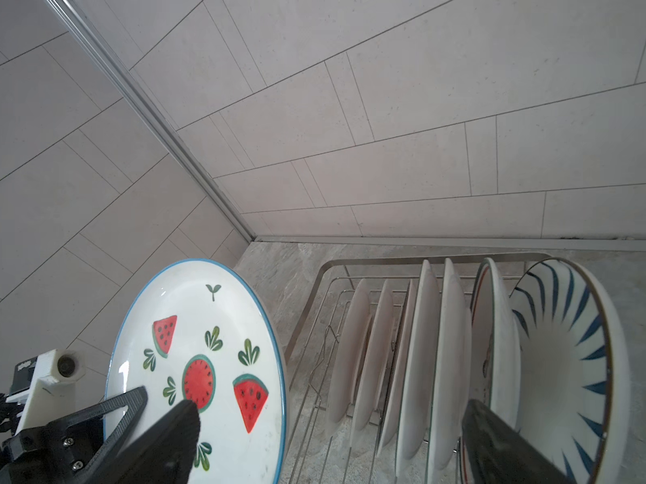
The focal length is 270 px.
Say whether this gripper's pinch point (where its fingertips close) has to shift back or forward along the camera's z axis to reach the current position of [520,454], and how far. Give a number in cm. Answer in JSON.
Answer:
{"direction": "back", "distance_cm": 2.8}

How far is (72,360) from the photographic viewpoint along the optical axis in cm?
28.1

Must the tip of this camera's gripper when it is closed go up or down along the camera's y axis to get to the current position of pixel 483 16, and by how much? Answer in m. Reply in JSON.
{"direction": "up", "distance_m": 0.284}

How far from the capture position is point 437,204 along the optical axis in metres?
0.50

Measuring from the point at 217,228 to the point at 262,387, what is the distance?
69.7cm

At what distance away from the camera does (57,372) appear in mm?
259

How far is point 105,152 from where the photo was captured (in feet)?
1.99

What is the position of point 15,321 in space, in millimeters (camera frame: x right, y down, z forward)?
(-569, 136, 494)

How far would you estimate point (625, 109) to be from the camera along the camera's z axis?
31.0 cm

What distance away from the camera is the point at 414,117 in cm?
41.6

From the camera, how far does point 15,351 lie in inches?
19.39

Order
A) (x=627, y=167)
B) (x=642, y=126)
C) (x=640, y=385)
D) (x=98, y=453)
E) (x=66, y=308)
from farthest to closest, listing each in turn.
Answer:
(x=66, y=308)
(x=627, y=167)
(x=642, y=126)
(x=640, y=385)
(x=98, y=453)

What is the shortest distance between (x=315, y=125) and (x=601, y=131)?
0.39 meters

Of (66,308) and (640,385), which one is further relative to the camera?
(66,308)

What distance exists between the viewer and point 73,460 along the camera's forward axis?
0.21m

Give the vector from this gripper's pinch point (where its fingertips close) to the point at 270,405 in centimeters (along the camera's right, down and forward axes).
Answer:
(-3.4, 4.5, 8.2)

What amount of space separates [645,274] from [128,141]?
3.070ft

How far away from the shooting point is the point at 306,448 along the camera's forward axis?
1.225ft

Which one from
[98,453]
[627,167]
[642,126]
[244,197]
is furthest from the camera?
[244,197]

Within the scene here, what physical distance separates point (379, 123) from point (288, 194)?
29.4 centimetres

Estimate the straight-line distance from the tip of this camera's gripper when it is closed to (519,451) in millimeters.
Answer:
57

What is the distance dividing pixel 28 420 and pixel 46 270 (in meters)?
0.42

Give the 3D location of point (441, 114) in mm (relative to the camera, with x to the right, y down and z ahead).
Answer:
(168, -167, 398)

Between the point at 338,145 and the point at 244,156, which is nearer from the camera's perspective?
the point at 338,145

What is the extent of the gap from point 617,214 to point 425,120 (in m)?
0.29

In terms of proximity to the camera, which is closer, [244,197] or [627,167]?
[627,167]

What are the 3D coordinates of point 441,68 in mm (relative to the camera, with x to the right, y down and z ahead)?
(150, -205, 360)
